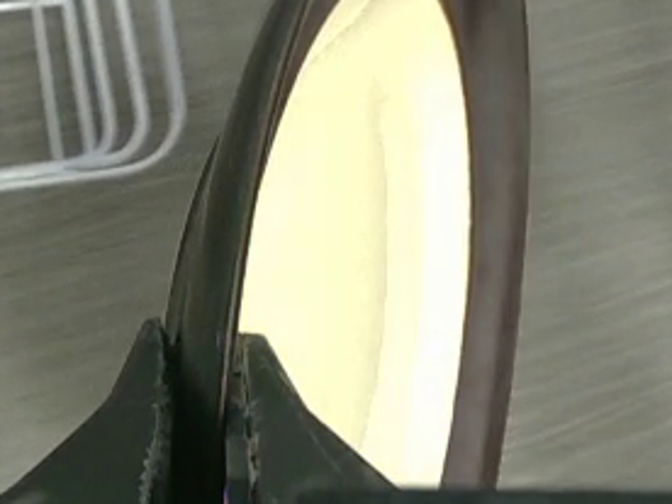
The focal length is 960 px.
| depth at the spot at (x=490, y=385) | 0.29 m. |
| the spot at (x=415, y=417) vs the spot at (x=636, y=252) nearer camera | The spot at (x=415, y=417). |
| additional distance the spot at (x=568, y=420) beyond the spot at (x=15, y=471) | 0.09 m. |
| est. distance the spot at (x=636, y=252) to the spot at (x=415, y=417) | 0.24 m. |
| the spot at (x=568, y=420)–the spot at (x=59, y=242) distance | 0.24 m. |
